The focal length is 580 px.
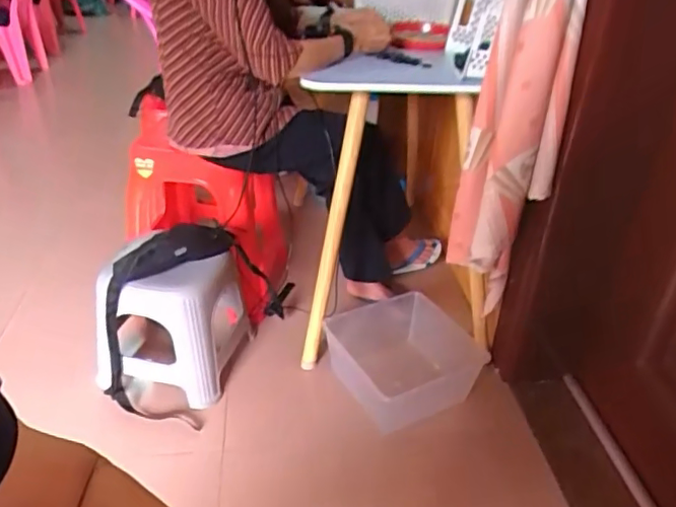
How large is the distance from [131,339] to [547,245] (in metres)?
1.11

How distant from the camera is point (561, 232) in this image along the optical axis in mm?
1288

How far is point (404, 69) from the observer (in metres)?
1.40

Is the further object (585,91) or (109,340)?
(109,340)

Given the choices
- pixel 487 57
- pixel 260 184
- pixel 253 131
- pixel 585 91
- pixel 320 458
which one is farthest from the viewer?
pixel 260 184

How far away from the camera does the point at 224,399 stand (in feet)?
4.71

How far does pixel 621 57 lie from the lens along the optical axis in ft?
3.21

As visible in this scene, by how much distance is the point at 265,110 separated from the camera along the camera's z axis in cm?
140.4

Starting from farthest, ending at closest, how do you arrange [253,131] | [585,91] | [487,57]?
[253,131] > [487,57] > [585,91]

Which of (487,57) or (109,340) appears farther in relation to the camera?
(109,340)

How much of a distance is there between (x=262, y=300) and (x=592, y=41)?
100.8cm

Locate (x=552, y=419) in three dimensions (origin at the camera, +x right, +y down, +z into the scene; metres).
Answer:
(0.533, 0.412, 1.449)

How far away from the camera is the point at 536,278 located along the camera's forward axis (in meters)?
1.37

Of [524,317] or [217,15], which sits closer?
[217,15]

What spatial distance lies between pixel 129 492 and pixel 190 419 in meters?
1.13

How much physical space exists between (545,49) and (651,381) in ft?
2.20

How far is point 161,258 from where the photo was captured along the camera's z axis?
132.5cm

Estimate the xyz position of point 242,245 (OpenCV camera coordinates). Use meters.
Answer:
(-0.251, -0.020, 1.525)

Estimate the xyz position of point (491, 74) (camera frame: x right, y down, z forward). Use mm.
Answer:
(296, -345, 1124)

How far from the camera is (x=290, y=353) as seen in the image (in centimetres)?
153.7

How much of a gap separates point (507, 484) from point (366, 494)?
30.2 centimetres

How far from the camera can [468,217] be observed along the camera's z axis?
1336mm

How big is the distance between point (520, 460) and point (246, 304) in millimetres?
795
